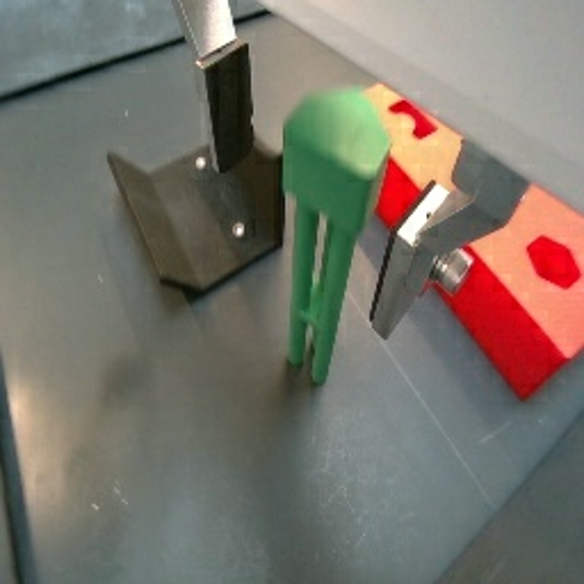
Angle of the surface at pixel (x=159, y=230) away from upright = 40°
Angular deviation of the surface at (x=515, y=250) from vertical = 90°
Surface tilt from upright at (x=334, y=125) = 83°
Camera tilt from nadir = 35°
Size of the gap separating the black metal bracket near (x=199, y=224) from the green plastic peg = 6.6 centimeters
